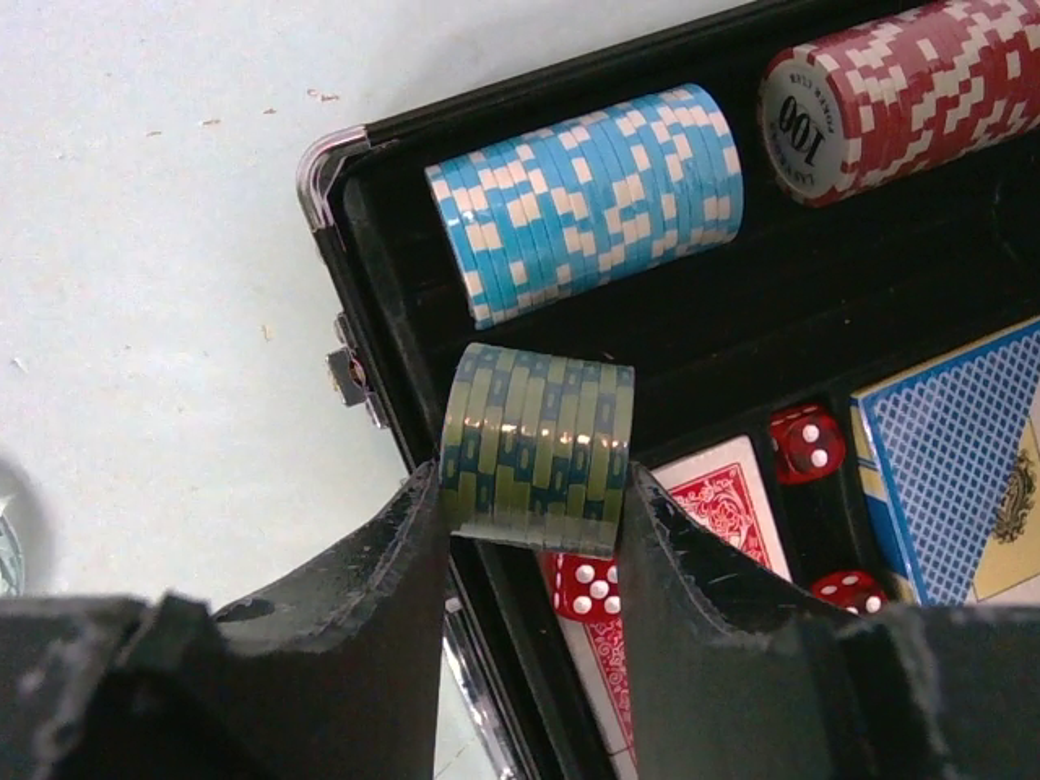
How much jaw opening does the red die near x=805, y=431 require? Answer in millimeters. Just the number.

18

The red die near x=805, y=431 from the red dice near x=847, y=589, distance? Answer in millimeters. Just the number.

51

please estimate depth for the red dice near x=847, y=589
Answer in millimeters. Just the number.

202

